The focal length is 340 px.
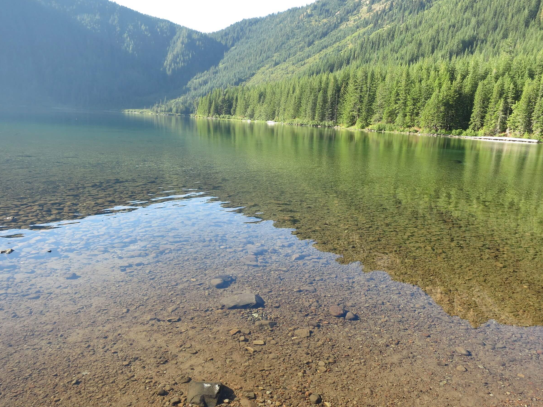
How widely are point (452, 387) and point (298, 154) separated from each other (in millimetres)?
38712

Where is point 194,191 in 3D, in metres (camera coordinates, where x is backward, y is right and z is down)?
(-22.34, -5.06, -0.82)

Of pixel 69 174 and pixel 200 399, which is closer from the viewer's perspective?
pixel 200 399

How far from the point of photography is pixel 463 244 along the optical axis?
45.4ft

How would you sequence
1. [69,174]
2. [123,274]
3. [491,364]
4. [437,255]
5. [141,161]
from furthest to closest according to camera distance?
1. [141,161]
2. [69,174]
3. [437,255]
4. [123,274]
5. [491,364]

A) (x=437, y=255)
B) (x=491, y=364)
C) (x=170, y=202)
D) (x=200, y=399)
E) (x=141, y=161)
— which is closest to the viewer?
(x=200, y=399)

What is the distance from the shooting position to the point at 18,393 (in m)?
5.84

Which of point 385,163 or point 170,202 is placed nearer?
point 170,202

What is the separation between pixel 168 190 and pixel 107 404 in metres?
17.5

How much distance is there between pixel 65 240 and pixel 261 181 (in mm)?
14961

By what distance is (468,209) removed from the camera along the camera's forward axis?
1958 cm

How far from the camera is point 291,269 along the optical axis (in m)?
11.1

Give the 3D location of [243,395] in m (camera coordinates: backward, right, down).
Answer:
(-5.89, -0.47, 3.32)

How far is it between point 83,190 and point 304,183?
1479 cm

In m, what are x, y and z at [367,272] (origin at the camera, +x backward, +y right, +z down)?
(-11.05, 3.16, 2.25)

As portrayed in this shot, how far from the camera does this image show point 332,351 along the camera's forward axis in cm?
713

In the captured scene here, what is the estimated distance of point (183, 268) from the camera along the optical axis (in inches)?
430

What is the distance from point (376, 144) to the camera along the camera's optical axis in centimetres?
6242

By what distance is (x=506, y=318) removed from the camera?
8502 mm

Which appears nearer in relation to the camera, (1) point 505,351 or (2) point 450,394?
(2) point 450,394

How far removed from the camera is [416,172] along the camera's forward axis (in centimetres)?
3289

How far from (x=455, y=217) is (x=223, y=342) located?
15296mm

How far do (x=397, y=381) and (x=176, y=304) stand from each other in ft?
17.9
